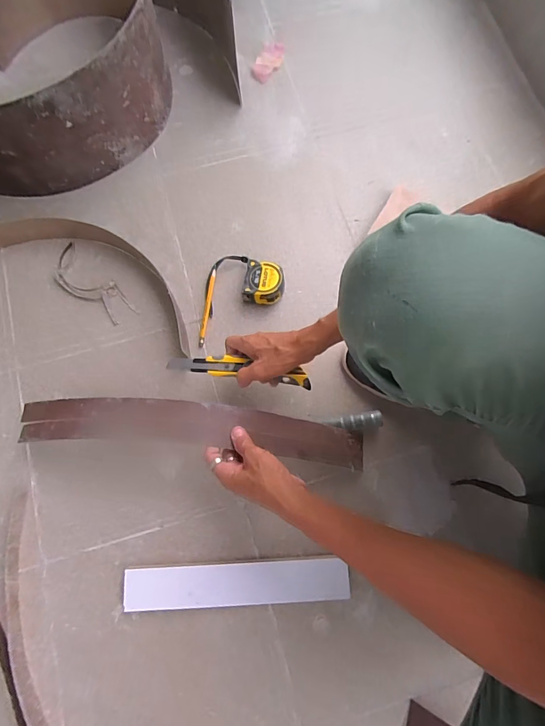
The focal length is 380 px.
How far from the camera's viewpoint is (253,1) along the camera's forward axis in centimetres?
82.3

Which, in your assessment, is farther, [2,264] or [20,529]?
[2,264]

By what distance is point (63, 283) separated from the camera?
66.1 centimetres

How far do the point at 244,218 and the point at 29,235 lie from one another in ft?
1.223

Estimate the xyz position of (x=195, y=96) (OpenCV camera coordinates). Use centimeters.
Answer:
(-15.4, -53.3, 76.6)

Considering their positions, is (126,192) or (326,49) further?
(326,49)

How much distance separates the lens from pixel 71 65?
2.693 ft

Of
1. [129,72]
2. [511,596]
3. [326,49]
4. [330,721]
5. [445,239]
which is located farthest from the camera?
[326,49]

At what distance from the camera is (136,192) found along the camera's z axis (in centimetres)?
71.0

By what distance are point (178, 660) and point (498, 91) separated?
1.136m

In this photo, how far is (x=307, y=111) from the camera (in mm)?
746

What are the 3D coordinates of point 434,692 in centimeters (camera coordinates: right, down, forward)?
(21.4, 43.5, 50.6)

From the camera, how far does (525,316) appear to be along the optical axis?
7.88 inches

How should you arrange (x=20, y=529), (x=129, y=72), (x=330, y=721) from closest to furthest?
(x=330, y=721)
(x=20, y=529)
(x=129, y=72)

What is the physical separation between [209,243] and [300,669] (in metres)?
0.663

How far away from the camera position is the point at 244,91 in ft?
2.490

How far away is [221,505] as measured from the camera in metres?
0.573

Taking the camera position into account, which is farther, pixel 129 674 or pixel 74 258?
pixel 74 258

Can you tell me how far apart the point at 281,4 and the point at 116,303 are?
740 millimetres

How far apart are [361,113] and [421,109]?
119 mm

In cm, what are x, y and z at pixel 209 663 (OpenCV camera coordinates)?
(-8.6, 40.9, 52.1)

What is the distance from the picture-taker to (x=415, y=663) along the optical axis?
1.685 feet

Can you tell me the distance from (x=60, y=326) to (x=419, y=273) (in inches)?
24.66
